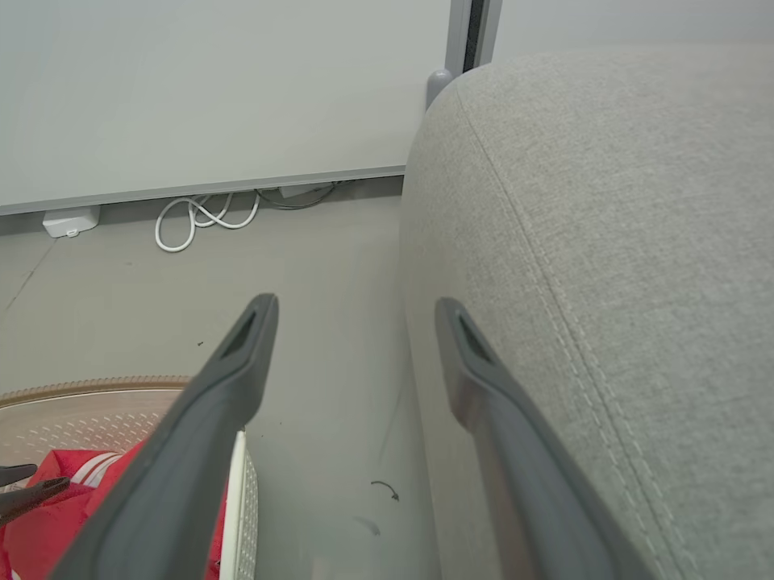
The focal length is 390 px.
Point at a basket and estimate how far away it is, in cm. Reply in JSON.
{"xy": [80, 411], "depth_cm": 36.7}
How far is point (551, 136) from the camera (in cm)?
23.5
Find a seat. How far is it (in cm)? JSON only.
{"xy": [653, 241], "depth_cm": 16.6}
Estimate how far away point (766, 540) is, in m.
0.098
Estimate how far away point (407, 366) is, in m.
0.528
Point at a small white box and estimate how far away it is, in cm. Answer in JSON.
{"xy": [72, 221], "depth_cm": 75.2}
